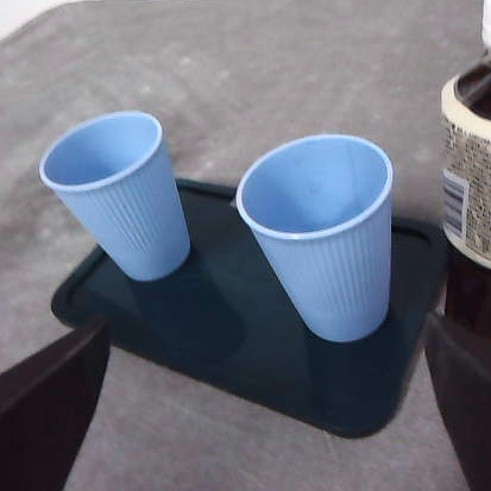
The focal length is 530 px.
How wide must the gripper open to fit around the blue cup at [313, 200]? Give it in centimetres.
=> Just about 7.3 cm.
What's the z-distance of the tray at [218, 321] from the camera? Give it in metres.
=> I'd estimate 0.363 m.
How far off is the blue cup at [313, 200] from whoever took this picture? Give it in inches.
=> That's 13.1 in.
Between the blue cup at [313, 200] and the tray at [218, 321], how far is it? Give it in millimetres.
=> I'd say 107 mm.
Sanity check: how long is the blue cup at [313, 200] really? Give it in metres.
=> That's around 0.118 m.
